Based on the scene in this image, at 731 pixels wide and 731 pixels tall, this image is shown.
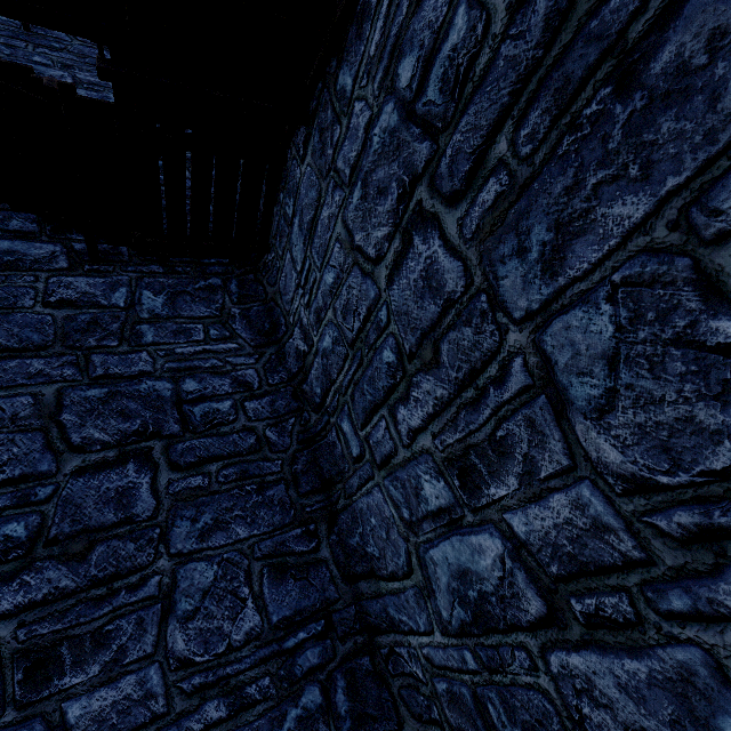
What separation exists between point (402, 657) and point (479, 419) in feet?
8.31

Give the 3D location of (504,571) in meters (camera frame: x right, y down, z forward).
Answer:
(0.80, 1.19, 2.10)

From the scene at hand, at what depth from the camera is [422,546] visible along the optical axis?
2795mm

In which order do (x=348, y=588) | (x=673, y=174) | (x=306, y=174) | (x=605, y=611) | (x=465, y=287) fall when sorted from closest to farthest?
1. (x=673, y=174)
2. (x=605, y=611)
3. (x=465, y=287)
4. (x=348, y=588)
5. (x=306, y=174)

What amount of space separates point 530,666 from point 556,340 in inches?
70.7

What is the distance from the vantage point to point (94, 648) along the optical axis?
9.52ft

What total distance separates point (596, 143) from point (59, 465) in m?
4.74

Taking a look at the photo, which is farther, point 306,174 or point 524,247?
point 306,174

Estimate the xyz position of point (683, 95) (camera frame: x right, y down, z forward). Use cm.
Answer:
(105, -89, 121)

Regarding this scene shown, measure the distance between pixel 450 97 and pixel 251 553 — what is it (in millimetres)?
4086

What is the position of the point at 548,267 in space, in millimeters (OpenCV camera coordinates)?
(841, -448, 1678)

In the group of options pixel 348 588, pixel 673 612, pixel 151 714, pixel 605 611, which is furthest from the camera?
pixel 348 588

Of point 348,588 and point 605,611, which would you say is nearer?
point 605,611

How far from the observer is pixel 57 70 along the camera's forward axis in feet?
23.6

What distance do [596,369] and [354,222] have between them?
91.7 inches

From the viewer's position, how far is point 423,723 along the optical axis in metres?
3.04

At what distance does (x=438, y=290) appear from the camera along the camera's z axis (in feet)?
7.68

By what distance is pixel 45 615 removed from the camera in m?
2.91

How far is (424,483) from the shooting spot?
2686 millimetres

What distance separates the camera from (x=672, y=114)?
124 cm

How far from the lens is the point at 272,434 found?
175 inches

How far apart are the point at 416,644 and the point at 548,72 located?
12.7 feet

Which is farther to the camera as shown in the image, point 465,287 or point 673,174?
point 465,287
